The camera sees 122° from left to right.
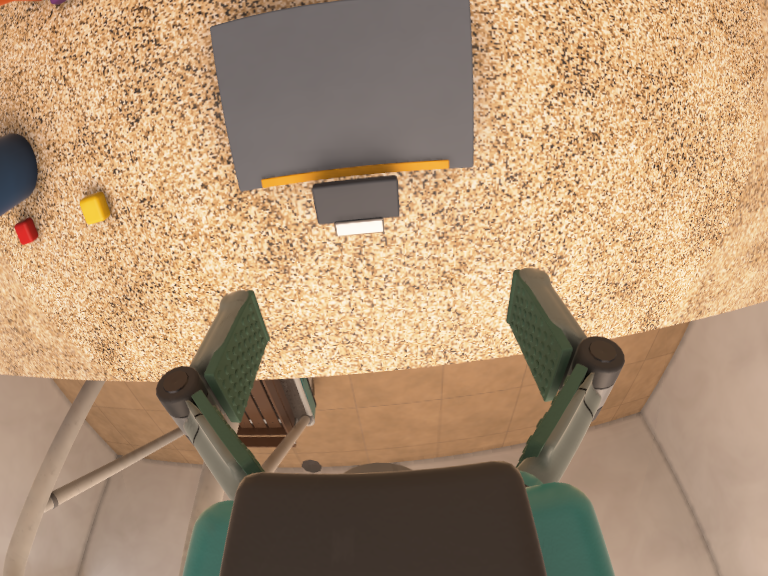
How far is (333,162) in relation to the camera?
0.25 m

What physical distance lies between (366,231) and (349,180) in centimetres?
3.9

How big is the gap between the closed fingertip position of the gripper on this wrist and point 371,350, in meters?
0.30

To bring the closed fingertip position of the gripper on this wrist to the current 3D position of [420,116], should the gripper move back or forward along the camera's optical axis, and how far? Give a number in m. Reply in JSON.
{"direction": "forward", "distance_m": 0.098}

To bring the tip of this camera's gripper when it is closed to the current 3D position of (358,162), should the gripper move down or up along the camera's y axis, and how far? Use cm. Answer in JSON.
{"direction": "up", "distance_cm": 9.7}

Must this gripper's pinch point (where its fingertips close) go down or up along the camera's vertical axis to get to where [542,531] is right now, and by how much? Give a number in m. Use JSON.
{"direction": "down", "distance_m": 0.030}

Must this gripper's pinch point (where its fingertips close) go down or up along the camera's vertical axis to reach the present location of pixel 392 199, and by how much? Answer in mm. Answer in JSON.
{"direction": "up", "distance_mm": 68}

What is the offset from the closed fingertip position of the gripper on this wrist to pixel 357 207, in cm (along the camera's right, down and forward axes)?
(-1.9, -6.3, 11.4)

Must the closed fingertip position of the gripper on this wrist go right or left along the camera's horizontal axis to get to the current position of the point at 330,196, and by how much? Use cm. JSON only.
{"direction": "left", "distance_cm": 3.7}

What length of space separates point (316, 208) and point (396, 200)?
0.06m

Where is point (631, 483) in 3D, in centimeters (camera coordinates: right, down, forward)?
(164.8, 130.2, 176.8)

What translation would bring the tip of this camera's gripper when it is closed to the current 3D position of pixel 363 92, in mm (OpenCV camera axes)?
(-14, -140, 86)

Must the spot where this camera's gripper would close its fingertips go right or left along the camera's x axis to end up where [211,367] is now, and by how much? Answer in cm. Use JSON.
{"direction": "left", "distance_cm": 5.1}

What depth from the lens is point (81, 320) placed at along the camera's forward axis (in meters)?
0.38

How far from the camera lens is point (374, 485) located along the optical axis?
0.03 m

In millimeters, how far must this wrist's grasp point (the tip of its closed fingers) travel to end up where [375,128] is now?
156

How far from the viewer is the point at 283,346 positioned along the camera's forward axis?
41.6 centimetres

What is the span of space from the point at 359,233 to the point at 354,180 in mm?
39

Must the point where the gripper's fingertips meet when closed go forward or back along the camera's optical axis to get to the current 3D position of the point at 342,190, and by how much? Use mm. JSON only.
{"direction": "forward", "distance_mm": 105}

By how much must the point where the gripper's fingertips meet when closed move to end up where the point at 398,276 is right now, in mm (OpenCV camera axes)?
(15, -18, 235)
